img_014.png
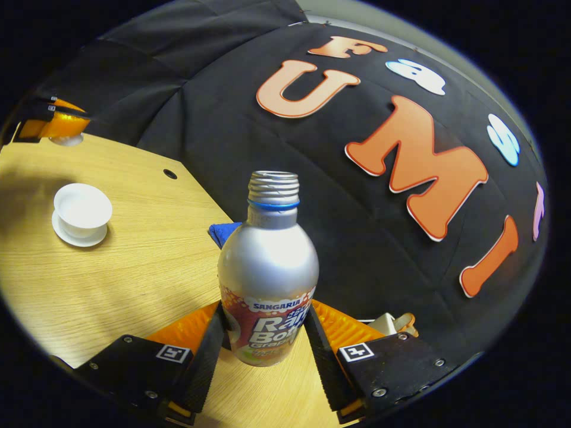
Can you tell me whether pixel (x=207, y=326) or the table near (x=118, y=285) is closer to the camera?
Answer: Pixel (x=207, y=326).
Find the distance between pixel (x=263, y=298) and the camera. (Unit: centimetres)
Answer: 8.5 centimeters.
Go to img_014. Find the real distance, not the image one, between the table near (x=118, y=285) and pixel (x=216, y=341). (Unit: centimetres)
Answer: 17.2 centimeters.
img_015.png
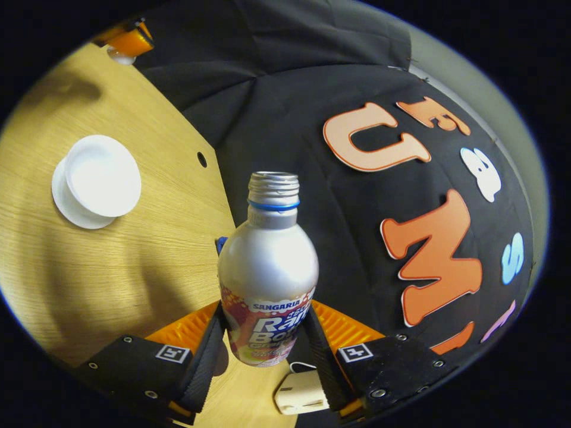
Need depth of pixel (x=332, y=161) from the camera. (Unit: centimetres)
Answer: 47.4 centimeters.
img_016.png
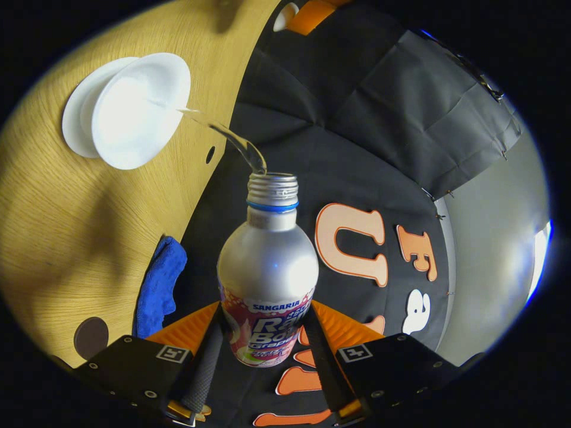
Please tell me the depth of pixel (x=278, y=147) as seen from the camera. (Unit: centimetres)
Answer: 68.5 centimeters.
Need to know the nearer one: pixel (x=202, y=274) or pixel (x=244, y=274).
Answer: Pixel (x=244, y=274).
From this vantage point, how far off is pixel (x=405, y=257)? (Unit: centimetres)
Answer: 60.5 centimeters.
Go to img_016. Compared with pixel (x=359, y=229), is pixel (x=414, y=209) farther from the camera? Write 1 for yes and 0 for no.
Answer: 1
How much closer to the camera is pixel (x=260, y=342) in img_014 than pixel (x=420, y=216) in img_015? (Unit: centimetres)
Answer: 27.1 centimeters.
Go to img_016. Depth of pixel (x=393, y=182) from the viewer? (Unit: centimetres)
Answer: 77.9 centimeters.
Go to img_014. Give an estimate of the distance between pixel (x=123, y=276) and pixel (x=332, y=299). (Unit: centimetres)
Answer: 45.2 centimeters.
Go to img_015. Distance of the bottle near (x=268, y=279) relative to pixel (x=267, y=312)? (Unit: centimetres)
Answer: 2.5 centimeters.
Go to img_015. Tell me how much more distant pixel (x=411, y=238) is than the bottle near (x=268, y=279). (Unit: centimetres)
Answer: 27.7 centimeters.
